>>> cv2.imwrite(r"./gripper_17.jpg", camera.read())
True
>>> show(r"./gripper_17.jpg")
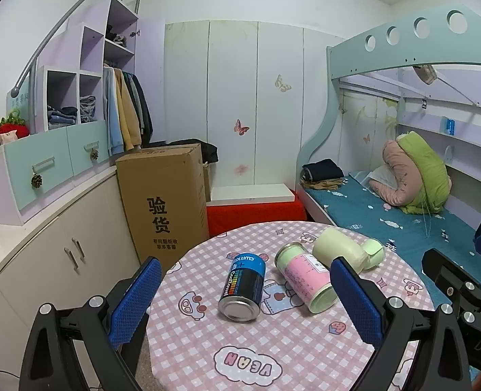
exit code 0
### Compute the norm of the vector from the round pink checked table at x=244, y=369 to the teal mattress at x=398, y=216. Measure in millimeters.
1416

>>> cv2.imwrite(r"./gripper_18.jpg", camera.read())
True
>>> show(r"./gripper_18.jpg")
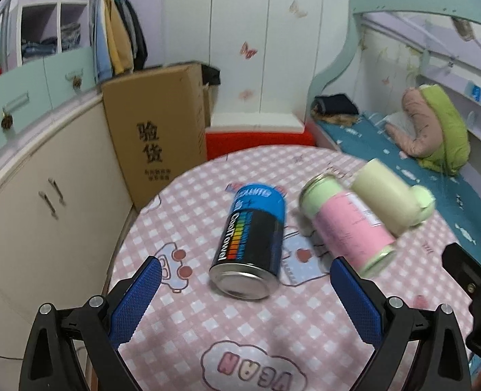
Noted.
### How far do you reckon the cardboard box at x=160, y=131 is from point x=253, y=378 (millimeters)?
980

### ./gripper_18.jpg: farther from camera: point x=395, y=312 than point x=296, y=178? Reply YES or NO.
NO.

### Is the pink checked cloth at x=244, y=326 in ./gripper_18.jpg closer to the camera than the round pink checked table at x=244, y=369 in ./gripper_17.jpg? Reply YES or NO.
YES.

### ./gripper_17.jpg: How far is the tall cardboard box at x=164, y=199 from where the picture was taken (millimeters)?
1076

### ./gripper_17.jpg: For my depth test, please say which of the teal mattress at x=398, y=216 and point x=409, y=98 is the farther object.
point x=409, y=98

